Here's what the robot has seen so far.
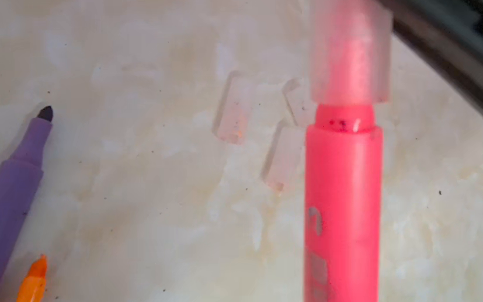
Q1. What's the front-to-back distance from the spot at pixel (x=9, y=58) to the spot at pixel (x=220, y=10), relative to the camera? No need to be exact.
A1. 5 cm.

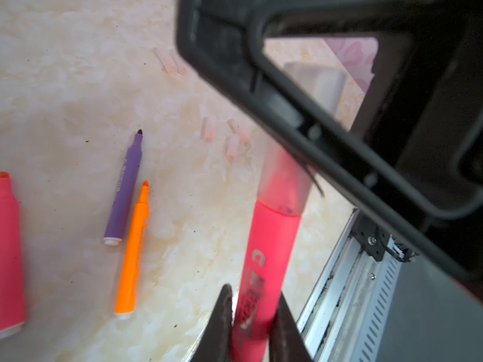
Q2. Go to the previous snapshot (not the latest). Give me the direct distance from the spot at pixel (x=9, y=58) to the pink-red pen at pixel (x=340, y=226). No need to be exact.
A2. 19 cm.

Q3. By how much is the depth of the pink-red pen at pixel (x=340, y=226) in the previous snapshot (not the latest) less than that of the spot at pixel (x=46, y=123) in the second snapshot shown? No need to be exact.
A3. 15 cm.

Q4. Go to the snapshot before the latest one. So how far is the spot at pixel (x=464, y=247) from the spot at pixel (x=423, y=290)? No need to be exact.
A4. 6 cm.

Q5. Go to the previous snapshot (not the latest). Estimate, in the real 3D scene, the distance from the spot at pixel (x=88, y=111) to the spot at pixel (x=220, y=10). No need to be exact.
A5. 10 cm.

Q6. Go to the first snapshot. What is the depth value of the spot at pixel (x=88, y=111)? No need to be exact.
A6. 21 cm.

